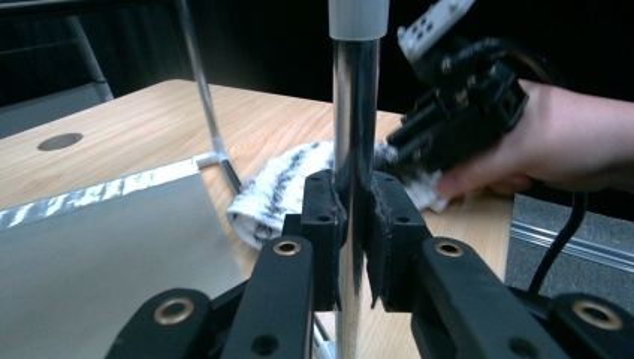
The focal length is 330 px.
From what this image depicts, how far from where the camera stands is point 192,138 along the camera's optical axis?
0.41 metres

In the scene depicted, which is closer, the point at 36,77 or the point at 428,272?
the point at 428,272

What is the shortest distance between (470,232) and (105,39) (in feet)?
6.77

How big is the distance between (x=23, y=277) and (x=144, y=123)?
0.876 feet

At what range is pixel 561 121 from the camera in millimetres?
209

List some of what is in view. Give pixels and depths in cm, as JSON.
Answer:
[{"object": "rack post", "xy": [355, 127], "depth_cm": 8.6}]

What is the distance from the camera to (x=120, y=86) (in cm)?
187.1

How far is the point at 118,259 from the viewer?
24.4cm

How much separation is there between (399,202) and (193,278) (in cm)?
18.6

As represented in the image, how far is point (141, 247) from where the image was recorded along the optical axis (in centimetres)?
25.4

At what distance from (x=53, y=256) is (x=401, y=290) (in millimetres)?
285

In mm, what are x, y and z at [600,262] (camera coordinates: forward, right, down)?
(972, 853, 249)

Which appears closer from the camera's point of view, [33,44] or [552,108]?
[552,108]

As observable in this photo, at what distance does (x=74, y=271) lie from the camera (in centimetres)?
23.6

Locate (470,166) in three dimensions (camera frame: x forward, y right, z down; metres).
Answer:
(0.233, 0.110, -0.009)

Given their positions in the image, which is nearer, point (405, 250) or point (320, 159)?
point (405, 250)

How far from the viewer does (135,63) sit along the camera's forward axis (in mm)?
1889

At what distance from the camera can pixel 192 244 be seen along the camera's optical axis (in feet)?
0.83
